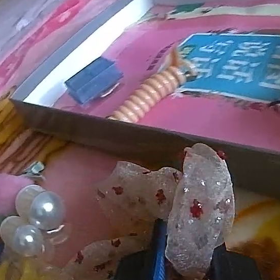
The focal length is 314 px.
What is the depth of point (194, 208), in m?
0.103
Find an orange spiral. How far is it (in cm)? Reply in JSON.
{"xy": [149, 96], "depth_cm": 21.5}
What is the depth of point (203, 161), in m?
0.114
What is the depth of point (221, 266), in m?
0.091
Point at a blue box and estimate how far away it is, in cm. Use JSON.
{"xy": [93, 81], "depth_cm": 23.6}
